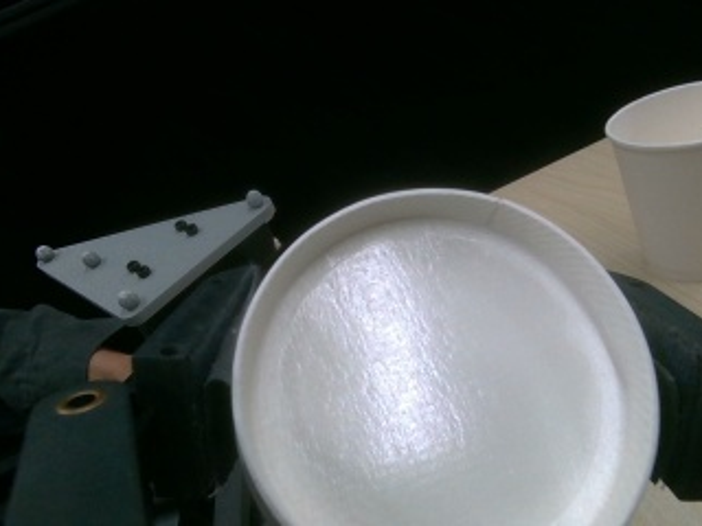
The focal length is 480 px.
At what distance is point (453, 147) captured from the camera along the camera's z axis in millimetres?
856

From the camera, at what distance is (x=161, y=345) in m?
0.072

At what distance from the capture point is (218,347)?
3.06 inches

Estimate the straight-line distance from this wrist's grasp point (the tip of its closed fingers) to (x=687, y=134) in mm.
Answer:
304

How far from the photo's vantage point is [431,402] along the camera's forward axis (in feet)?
0.260

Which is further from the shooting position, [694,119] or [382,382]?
[694,119]

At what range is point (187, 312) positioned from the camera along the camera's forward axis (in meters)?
0.083

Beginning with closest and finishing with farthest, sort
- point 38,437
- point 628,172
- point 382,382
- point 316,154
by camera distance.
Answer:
point 38,437
point 382,382
point 628,172
point 316,154

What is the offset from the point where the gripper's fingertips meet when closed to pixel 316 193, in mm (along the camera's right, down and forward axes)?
(-73, -128, 734)

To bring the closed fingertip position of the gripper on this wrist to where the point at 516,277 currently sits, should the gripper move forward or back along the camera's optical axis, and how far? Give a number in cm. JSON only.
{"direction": "back", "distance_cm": 2.7}

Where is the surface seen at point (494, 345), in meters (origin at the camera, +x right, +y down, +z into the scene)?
(0.025, 0.014, 0.082)

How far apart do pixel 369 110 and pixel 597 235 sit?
508mm

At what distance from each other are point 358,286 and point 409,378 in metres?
0.018

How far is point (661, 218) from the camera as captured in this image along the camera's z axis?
0.945 feet

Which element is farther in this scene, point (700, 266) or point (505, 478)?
point (700, 266)

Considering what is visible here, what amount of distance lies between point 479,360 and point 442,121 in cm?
80.9

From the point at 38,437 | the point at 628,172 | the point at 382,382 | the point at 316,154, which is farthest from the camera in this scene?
the point at 316,154

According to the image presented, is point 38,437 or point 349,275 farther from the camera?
point 349,275

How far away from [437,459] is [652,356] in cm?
4.0

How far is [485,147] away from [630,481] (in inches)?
33.94

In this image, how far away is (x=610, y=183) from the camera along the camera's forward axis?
1.451 ft

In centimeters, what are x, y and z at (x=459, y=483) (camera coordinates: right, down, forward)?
(1.7, 3.4, 7.3)

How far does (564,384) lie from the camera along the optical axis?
0.253 feet

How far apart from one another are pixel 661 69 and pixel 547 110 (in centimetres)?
23.7

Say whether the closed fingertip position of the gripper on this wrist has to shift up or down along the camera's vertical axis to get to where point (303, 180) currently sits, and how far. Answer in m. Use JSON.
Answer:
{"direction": "up", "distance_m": 0.149}

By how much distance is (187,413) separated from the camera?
0.225 ft

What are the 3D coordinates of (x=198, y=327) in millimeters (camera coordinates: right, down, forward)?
(-24, 10, 78)
